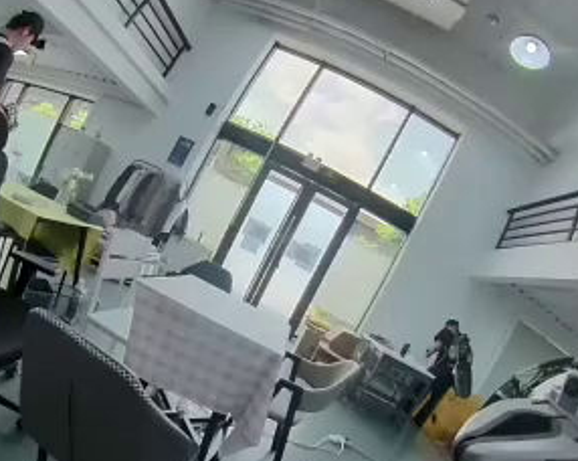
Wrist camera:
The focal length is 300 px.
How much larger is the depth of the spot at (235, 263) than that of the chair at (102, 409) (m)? 4.44
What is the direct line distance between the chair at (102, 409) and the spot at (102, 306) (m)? 2.61
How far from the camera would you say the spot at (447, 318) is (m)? 4.22
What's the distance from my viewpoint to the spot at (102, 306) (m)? 2.59
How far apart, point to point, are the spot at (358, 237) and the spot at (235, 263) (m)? 1.99
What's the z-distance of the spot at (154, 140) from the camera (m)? 5.05
